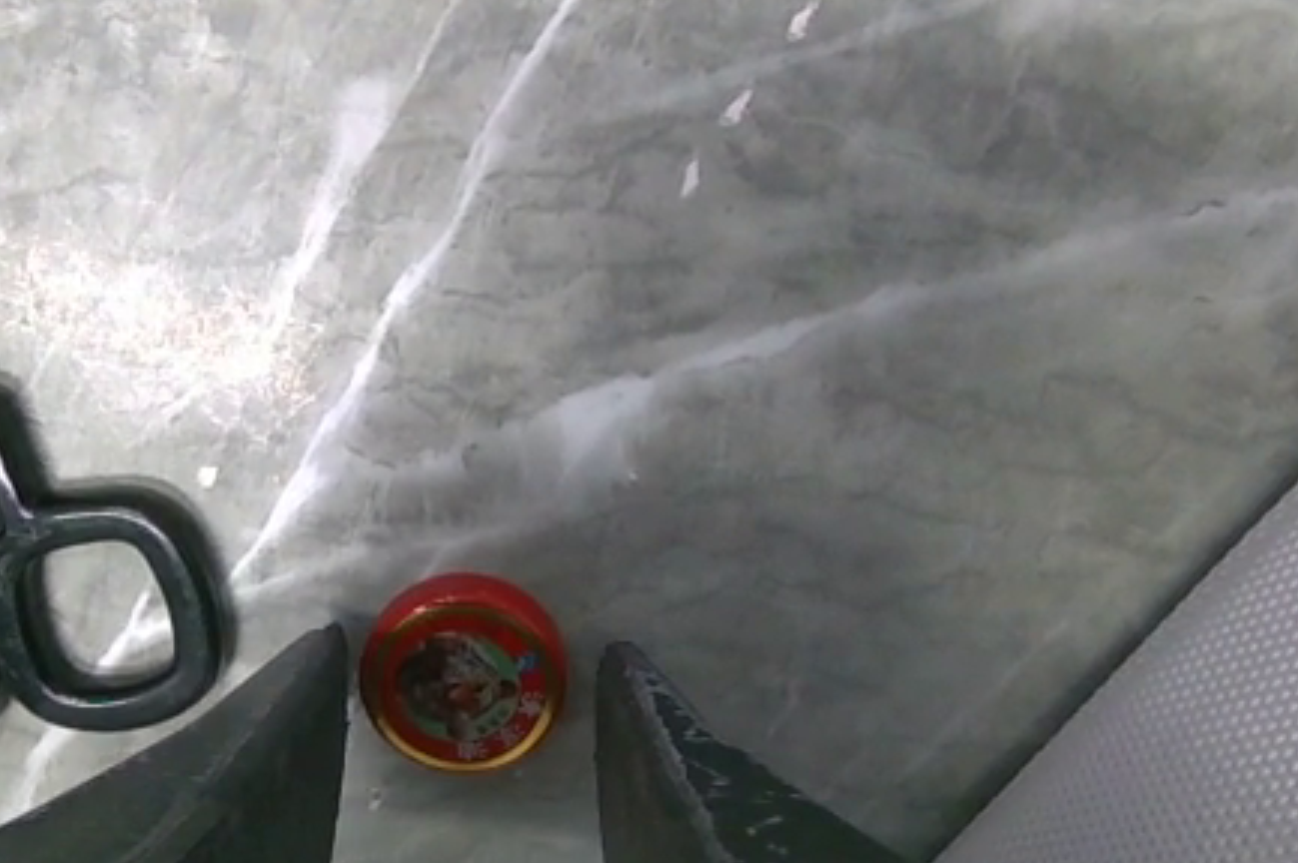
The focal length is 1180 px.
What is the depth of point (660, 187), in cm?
13.0
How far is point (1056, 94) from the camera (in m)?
0.12
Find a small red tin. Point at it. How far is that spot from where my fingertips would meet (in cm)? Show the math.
Where the fingertips would meet: at (470, 659), depth: about 14.9 cm
Small red tin: at (466, 663), depth: about 14.8 cm
Ahead = object depth - fingertip depth = 14.8 - 14.9 = -0.1 cm
Right of the fingertips: about -0.1 cm
Down from the fingertips: about 0.0 cm
Distance = sqrt(ahead^2 + right^2 + down^2) = sqrt((-0.1)^2 + (-0.1)^2 + 0.0^2) = 0.1 cm
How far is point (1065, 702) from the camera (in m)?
0.15
